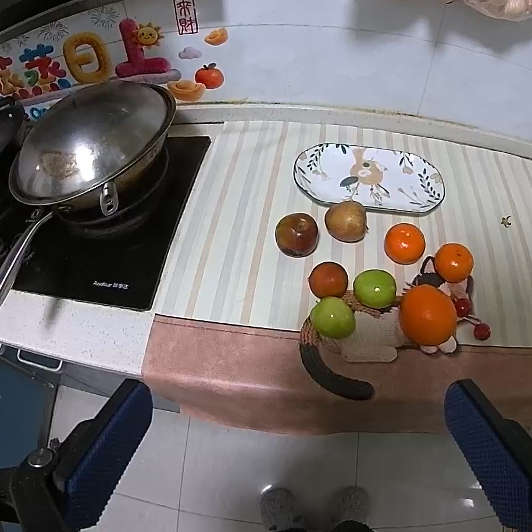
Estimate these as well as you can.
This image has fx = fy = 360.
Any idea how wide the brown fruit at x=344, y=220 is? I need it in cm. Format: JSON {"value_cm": 6.2}
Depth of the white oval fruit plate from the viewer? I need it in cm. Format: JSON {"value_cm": 63.4}
